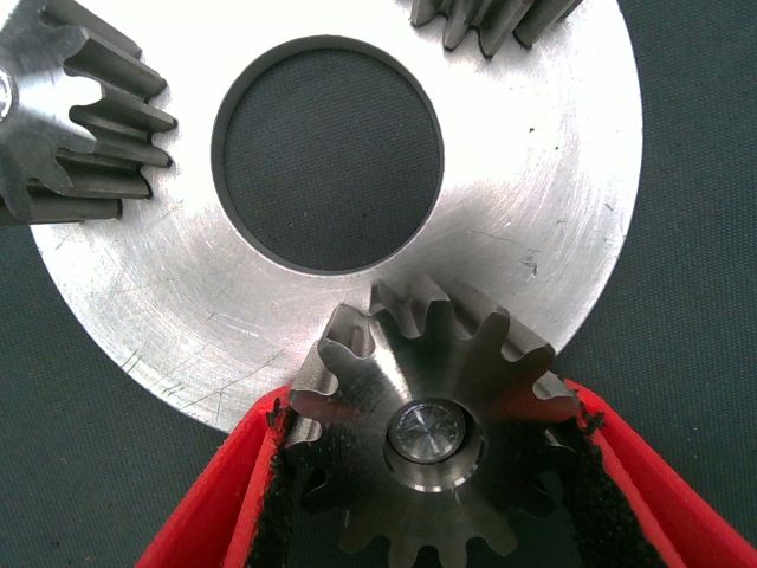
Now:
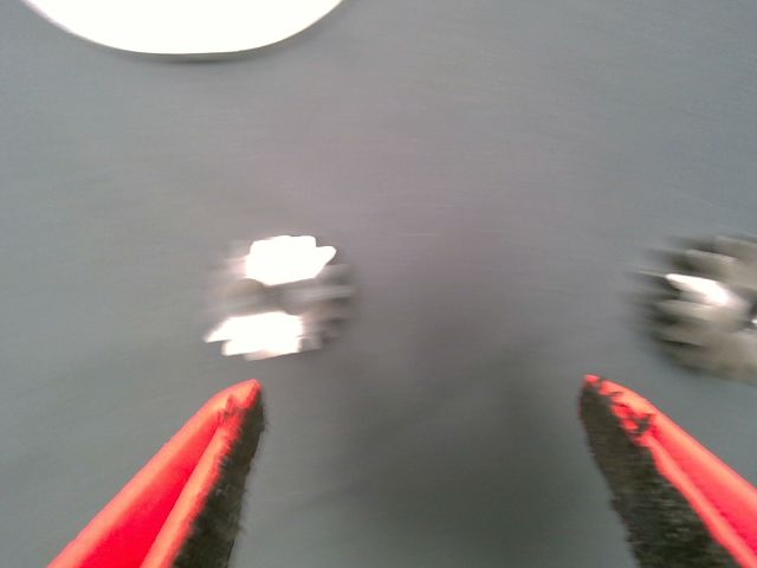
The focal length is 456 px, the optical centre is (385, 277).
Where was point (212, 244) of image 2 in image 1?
out of view
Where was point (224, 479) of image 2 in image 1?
on the gripper
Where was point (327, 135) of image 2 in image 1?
out of view
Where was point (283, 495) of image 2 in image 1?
out of view
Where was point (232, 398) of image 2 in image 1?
on the gripper
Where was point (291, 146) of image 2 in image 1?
out of view
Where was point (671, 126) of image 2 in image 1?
out of view
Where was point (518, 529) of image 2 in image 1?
out of view
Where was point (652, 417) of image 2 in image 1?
on the gripper
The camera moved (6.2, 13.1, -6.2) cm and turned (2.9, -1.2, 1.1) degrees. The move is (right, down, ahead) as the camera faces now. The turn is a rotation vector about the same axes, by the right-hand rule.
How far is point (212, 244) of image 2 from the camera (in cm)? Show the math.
In image 1: out of view, so can't triangulate
Depth ≈ 17.2 cm
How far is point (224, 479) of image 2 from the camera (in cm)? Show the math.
In image 1: it moves with the camera, so can't triangulate
Depth ≈ 7.0 cm
